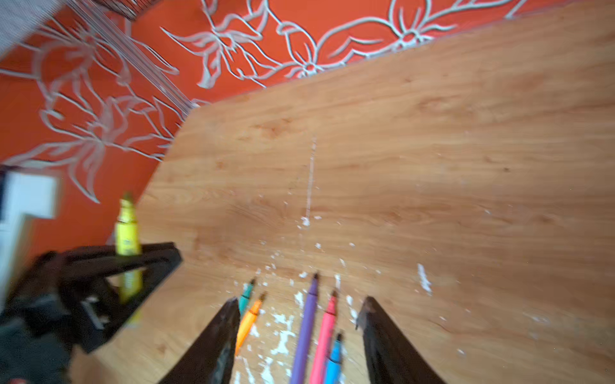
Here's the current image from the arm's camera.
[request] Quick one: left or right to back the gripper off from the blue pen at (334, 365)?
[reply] Left.
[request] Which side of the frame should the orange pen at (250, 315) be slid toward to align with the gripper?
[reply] Right.
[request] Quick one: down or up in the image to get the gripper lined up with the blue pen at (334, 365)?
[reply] Down.
